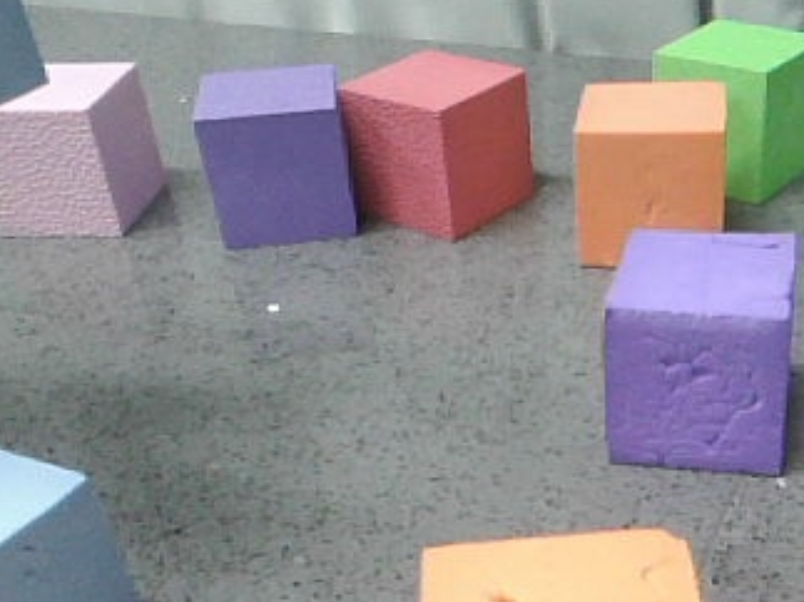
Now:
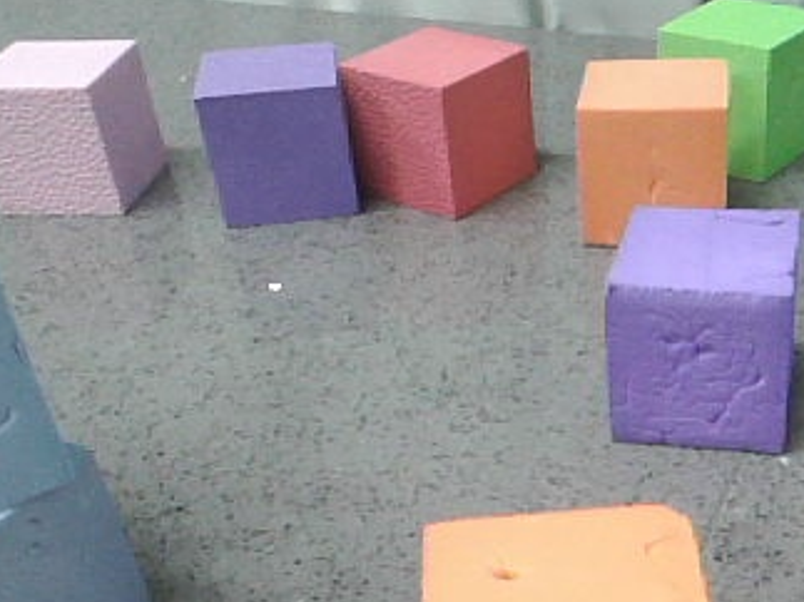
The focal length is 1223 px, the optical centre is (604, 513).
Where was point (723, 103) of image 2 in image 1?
[719, 126]
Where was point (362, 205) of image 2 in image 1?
[360, 226]
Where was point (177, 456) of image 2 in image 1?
[175, 478]
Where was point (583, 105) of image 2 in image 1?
[581, 128]
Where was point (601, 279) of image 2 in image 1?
[598, 301]
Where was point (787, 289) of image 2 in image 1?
[784, 312]
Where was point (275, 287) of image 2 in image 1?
[273, 308]
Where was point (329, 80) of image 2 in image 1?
[328, 103]
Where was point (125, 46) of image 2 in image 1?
[125, 68]
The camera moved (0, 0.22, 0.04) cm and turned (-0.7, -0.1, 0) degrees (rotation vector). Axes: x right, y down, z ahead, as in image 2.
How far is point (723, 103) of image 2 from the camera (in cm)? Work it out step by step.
Match in image 1: (719, 126)
Lens distortion: small
Without the rotation = (719, 126) rotated by (0.7, 0.1, 0) degrees = (722, 109)
Shift in y = 109 - 103 = 6 px, too small to triangulate
Depth by eye ~ 49.5 cm
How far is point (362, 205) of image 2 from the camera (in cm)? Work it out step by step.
Match in image 1: (360, 226)
Lens distortion: small
Without the rotation = (360, 226) rotated by (0.7, 0.1, 0) degrees = (362, 210)
Shift in y = 210 - 205 = 5 px, too small to triangulate
Depth by eye ~ 57.3 cm
